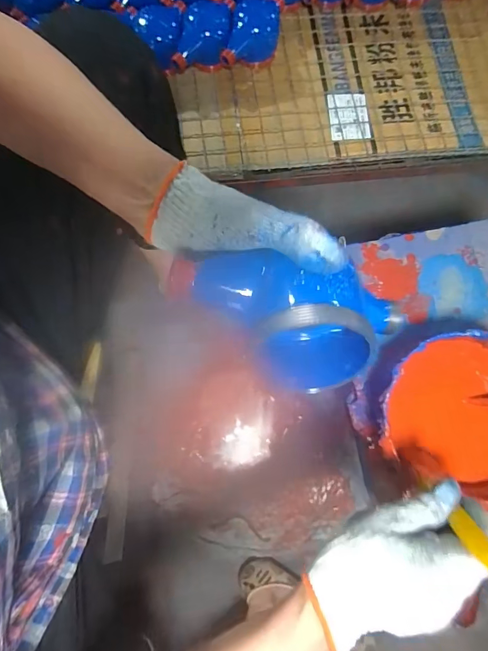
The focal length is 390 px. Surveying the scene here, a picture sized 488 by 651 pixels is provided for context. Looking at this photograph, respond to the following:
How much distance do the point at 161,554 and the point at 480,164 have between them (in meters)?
0.861

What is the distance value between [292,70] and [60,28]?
1.636 ft

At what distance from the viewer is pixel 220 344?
72.5 centimetres

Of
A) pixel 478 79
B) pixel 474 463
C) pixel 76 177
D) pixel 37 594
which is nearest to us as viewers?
pixel 76 177

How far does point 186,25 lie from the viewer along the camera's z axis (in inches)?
24.23

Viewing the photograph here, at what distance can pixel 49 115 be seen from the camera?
0.847 feet

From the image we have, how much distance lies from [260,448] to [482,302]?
418 millimetres

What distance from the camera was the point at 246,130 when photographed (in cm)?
66.0

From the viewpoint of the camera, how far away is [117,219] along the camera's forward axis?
1.321 ft

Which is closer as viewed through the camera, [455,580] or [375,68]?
[455,580]

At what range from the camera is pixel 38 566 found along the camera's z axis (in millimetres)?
332

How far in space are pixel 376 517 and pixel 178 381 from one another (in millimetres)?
463

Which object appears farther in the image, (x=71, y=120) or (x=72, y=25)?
(x=72, y=25)

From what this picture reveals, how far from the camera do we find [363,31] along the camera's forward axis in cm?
67.9

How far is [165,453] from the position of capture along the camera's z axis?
0.679 metres

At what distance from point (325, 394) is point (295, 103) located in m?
0.520

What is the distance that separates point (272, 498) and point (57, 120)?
24.09 inches

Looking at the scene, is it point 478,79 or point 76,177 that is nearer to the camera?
point 76,177

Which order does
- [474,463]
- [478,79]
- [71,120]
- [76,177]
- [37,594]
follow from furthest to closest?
1. [478,79]
2. [474,463]
3. [37,594]
4. [76,177]
5. [71,120]

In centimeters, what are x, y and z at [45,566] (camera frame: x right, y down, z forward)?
(-15.9, 19.3, 33.8)

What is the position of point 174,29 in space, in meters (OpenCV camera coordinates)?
(-0.115, -0.490, 0.617)

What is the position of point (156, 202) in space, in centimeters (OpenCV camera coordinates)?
(-5.9, -8.4, 26.3)

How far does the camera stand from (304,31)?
688 mm
